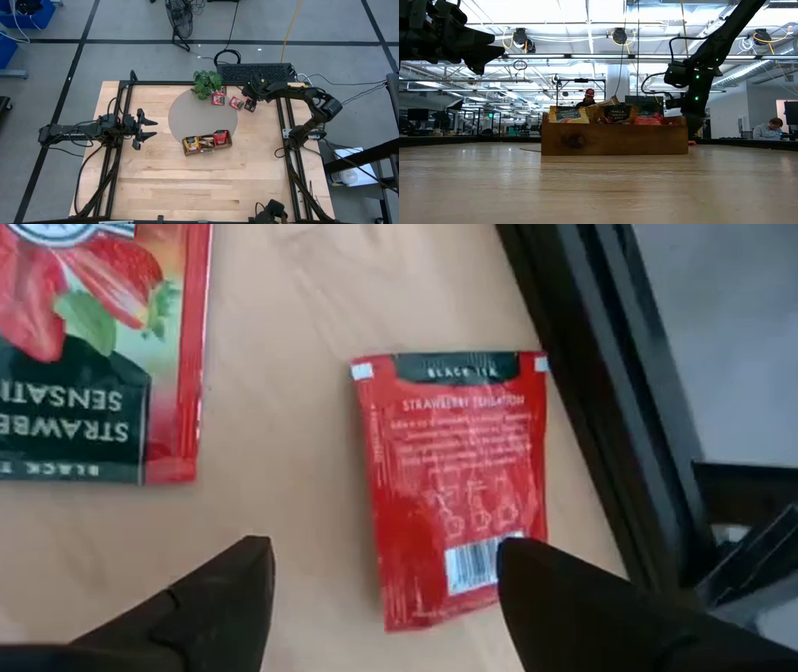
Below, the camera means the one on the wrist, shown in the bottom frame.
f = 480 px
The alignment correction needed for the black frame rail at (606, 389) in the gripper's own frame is 6.8 cm to the right and 2.7 cm up.
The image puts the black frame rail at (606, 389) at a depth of 14.1 cm.
